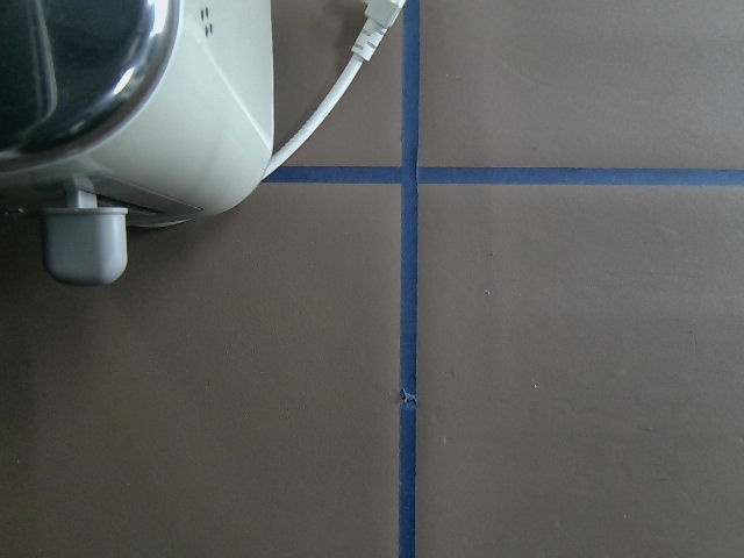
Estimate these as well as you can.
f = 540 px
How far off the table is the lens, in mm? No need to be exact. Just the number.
322
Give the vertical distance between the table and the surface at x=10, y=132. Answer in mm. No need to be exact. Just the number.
184
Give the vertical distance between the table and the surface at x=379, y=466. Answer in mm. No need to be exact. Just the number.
0
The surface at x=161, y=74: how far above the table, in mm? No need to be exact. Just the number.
178
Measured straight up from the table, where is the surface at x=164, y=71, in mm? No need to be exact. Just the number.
177
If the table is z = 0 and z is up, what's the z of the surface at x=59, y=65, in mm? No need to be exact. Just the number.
186
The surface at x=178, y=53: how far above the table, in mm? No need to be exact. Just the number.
173
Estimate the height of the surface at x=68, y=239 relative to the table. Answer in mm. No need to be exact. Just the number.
142
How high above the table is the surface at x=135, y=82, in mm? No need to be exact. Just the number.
182
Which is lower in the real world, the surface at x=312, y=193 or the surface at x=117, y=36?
surface at x=312, y=193
